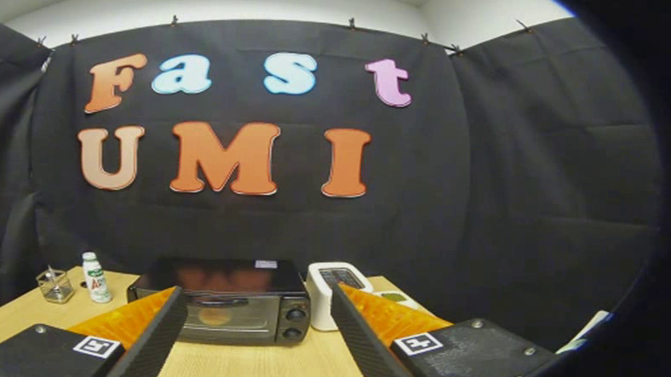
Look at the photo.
The direct distance between the white bottle at (96, 277) and the black toaster oven at (226, 299) works out to 40.2 cm.
The actual distance between the white toaster at (322, 311) and the point at (238, 337) is close to 19.8 cm.
Between the point at (133, 48) and the black toaster oven at (226, 299), the lens is nearest to the black toaster oven at (226, 299).
Measured in 3D, the distance from the point at (180, 179) to the point at (295, 26) is 82.2 cm.
Between the white bottle at (96, 277) and the point at (215, 145), the lens is nearest to the white bottle at (96, 277).
The white toaster at (322, 311) lies at roughly 57.7 cm from the camera.
Seen from the camera, of the point at (238, 337) and the point at (295, 26) the further one is the point at (295, 26).
